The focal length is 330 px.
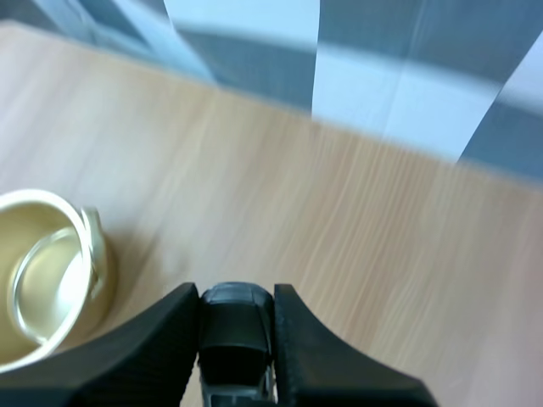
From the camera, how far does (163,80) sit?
1.389ft

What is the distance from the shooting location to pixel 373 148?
1.121ft

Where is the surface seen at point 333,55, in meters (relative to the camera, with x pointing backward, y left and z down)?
(-0.296, -0.054, -0.137)

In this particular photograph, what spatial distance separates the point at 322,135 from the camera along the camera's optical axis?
35.7 centimetres

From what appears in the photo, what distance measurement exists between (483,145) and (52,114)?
1.696 ft

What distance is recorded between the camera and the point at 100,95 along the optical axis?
1.431 feet

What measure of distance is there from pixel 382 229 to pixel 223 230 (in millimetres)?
159

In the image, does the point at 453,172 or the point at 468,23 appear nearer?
the point at 468,23

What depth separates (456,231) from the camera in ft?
0.99

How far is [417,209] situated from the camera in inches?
12.40

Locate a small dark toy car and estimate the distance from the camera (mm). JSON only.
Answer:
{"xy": [236, 326], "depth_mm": 100}

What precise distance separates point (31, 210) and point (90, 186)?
7.2 centimetres

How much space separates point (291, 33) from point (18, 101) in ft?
1.36

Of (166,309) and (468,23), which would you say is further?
(468,23)

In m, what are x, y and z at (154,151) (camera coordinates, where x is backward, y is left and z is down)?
(-0.392, 0.142, -0.067)

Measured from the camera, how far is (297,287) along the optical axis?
313 millimetres

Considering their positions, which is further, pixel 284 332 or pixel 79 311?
pixel 79 311

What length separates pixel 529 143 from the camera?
0.27m
